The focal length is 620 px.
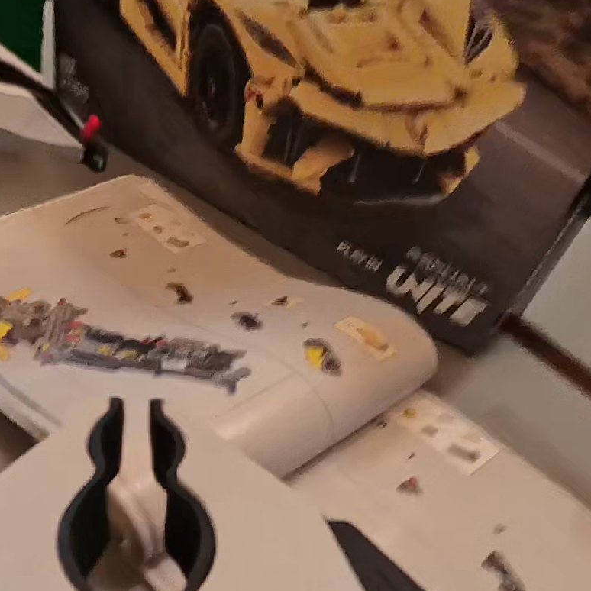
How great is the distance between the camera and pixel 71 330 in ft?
1.085

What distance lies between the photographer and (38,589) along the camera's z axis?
7.0 cm

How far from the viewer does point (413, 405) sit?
34.5 centimetres

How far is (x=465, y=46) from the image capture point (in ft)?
1.147

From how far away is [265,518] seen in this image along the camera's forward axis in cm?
9.2

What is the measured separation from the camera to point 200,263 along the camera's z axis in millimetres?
412

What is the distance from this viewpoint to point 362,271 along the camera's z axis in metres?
0.416

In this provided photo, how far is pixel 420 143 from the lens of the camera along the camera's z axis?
373mm
